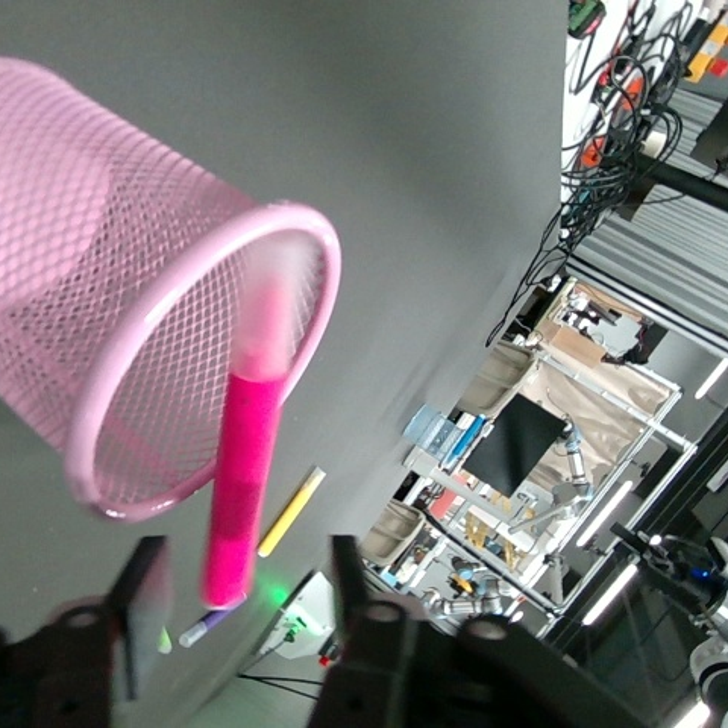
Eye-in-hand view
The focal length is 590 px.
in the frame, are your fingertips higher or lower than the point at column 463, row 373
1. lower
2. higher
1
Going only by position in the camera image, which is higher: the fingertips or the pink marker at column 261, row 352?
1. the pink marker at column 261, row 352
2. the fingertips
1
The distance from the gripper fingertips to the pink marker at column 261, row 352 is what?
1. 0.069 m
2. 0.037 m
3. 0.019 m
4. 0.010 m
1
